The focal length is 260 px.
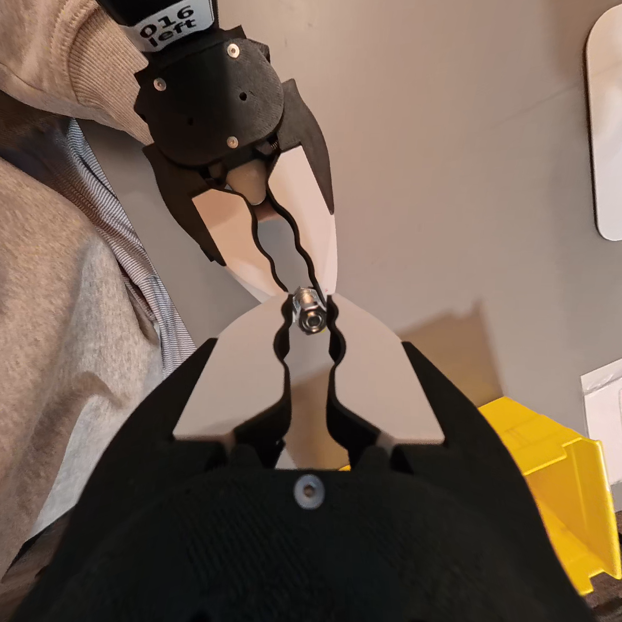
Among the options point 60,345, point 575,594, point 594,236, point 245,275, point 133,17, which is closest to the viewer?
point 575,594

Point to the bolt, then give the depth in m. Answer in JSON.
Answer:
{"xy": [312, 319], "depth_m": 0.139}

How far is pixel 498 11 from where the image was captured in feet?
0.798

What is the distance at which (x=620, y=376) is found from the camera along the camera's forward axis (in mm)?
360

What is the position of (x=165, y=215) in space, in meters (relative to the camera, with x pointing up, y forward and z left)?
(0.094, 0.257, 0.143)

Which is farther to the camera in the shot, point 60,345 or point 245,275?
point 60,345

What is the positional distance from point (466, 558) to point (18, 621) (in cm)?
6.9

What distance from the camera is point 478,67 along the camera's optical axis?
0.830ft

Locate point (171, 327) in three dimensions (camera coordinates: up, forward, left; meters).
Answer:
(-0.023, 0.358, 0.192)

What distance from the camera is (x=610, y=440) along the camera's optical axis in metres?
0.386

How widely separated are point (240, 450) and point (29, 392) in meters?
0.206

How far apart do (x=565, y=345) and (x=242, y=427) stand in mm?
443

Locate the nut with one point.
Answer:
(296,304)

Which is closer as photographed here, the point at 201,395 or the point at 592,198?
the point at 201,395

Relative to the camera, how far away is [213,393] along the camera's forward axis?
2.94 inches

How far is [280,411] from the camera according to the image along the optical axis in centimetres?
7.1

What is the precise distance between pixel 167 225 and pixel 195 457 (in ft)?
0.851

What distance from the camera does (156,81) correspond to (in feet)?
0.425

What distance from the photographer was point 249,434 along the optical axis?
2.60 inches
